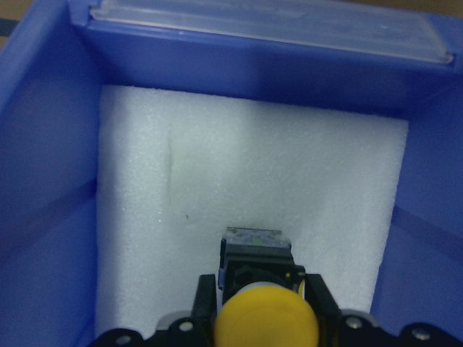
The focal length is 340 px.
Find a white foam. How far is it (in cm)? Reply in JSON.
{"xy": [238, 173], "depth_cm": 21.2}
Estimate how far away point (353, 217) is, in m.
0.22
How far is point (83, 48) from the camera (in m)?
0.17
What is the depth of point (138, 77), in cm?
19.3
